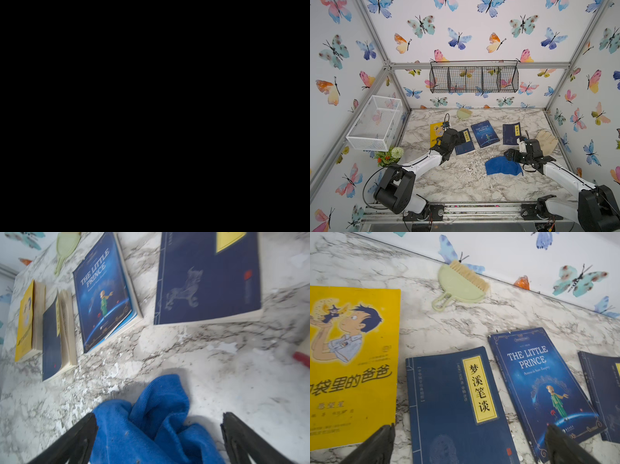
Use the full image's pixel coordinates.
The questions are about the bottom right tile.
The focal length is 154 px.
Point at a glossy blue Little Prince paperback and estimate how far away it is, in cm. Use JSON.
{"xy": [544, 384], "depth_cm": 28.4}
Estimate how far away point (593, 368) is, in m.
0.357
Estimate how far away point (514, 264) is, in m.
0.431
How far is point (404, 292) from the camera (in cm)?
30.1
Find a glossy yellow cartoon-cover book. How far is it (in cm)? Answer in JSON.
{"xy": [322, 370], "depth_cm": 18.1}
